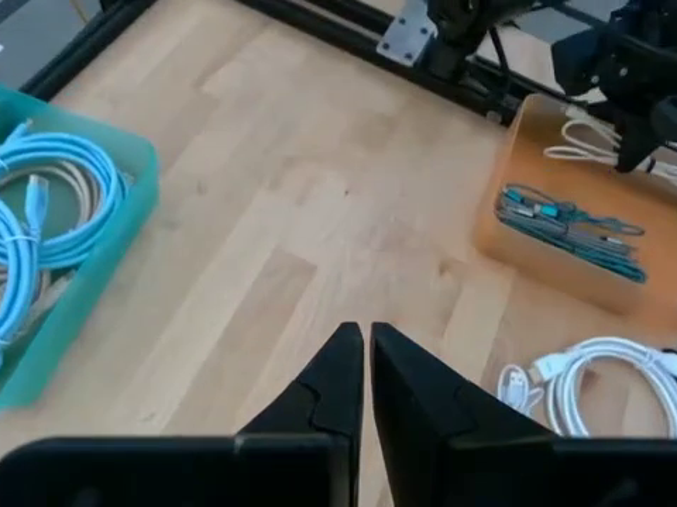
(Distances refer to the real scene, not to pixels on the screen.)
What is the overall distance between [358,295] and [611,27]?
0.304 metres

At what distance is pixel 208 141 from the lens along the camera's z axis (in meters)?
0.503

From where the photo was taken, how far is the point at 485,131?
572 mm

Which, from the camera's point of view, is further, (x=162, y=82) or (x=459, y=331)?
(x=162, y=82)

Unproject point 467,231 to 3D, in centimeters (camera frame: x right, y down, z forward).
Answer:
(14.1, -2.4, 50.7)

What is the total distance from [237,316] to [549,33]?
60.3cm

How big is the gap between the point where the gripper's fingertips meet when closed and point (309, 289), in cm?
34.2

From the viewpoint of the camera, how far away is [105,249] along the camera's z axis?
39.2cm

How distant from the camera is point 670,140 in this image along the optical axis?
13.19 inches

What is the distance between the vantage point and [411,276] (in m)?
0.472

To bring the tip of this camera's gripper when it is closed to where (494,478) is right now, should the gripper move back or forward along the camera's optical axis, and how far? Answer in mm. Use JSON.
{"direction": "back", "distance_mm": 63}

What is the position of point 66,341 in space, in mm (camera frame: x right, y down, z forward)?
(-236, 77, 384)

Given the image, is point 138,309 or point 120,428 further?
point 138,309

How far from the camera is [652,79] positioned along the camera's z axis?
0.358 metres

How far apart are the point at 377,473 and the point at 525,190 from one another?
352 millimetres

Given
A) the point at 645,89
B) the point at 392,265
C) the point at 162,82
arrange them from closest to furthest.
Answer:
1. the point at 645,89
2. the point at 392,265
3. the point at 162,82

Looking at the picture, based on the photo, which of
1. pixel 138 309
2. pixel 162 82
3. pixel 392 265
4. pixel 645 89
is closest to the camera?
pixel 645 89

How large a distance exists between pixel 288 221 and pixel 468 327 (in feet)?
0.695

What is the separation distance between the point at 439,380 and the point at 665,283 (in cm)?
56.0

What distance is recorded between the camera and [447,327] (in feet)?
1.494

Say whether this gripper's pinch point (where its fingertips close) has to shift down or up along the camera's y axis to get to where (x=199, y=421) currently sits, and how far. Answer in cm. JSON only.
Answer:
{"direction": "down", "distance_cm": 12.4}

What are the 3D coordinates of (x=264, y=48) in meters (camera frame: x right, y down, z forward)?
(-0.094, -0.259, 0.574)

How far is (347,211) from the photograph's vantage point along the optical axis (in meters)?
0.493

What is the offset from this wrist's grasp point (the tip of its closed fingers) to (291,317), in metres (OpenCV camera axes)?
(-0.051, 0.041, 0.325)

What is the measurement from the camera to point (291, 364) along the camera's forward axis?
416 mm

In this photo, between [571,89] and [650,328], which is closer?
[571,89]

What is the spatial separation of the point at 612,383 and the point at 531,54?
44.8 centimetres
